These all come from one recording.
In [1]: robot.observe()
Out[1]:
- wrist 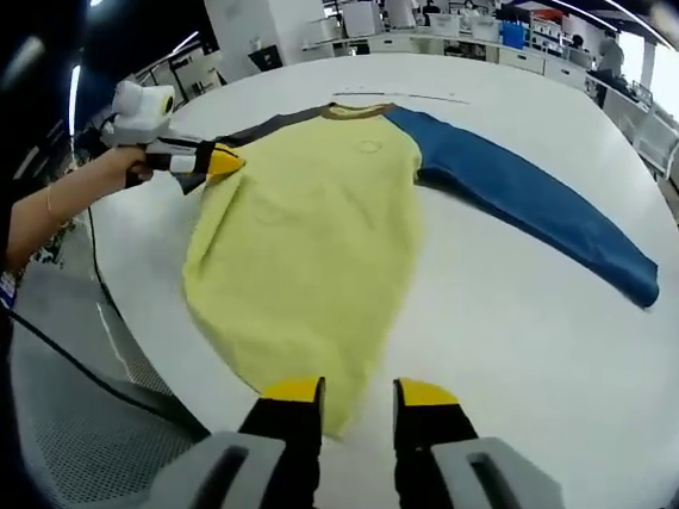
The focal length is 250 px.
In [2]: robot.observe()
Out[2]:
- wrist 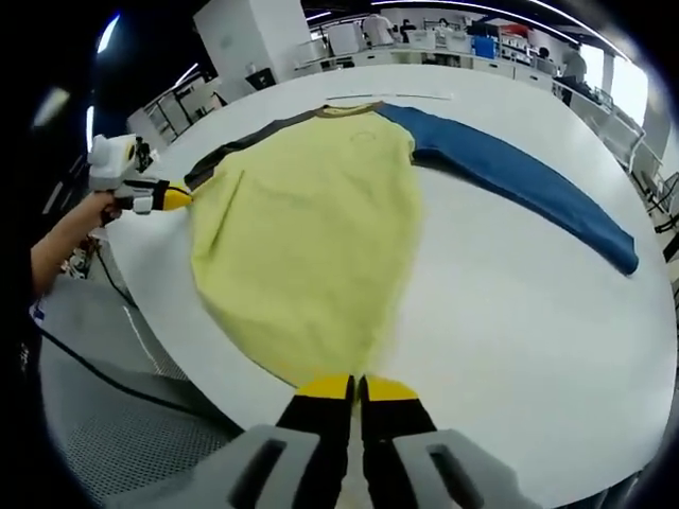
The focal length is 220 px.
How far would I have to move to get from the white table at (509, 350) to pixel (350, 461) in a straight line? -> They're about 0.117 m apart.
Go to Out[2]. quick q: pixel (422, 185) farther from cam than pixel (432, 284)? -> Yep
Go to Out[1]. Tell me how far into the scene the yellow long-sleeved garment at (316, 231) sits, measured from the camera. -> Roughly 0.226 m.
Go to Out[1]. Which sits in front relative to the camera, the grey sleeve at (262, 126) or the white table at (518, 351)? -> That's the white table.
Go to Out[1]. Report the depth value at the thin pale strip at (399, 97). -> Looks like 0.412 m.
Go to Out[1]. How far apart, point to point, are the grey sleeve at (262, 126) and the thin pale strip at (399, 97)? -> Just about 0.273 m.
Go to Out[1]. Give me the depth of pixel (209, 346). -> 0.181 m from the camera.
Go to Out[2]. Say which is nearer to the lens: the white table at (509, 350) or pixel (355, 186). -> The white table at (509, 350), it seems.
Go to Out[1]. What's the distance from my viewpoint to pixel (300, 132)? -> 0.372 m from the camera.
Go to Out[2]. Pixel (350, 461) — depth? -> Roughly 0.092 m from the viewpoint.
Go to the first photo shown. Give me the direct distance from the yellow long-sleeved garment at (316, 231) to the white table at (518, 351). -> Approximately 0.191 m.
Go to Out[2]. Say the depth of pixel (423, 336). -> The depth is 0.128 m.
